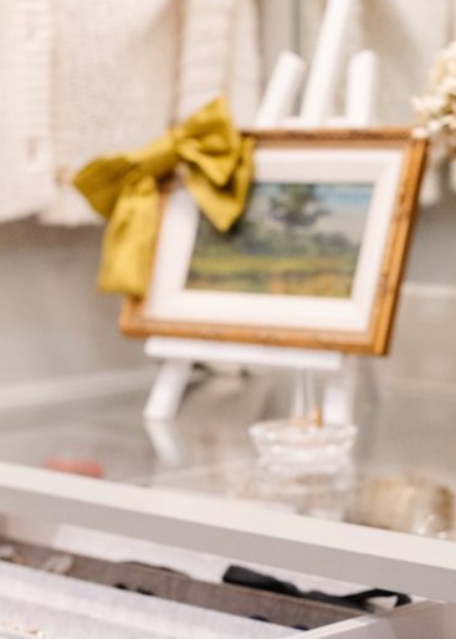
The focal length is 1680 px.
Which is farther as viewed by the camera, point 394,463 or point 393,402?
point 393,402

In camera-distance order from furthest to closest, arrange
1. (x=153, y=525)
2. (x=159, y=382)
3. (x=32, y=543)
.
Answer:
(x=159, y=382) > (x=32, y=543) > (x=153, y=525)

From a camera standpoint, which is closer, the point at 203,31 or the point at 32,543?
the point at 32,543

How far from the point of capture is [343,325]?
1649mm

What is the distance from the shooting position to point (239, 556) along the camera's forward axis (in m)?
1.23

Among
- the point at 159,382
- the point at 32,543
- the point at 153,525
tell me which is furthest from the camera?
the point at 159,382

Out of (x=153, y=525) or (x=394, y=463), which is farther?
(x=394, y=463)

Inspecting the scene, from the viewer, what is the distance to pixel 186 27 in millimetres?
2038

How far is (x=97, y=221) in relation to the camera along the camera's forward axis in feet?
6.67

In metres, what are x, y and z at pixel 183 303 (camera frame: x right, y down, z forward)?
(-0.05, -0.02, 1.76)

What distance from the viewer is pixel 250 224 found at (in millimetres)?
1750

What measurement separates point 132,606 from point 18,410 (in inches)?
26.2

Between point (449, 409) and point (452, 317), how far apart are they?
0.56 ft

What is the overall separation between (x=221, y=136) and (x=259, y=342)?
0.22 m

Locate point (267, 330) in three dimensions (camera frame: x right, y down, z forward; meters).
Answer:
(0.04, 0.01, 1.69)

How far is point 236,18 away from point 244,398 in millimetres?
502

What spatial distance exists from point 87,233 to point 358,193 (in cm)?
49

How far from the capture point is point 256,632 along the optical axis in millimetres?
1218

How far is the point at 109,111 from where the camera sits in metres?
1.98

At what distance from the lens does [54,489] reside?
1.35 m

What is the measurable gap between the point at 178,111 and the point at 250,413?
42cm

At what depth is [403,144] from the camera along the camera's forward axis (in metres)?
1.66

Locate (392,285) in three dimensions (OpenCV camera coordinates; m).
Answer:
(0.16, -0.03, 1.62)
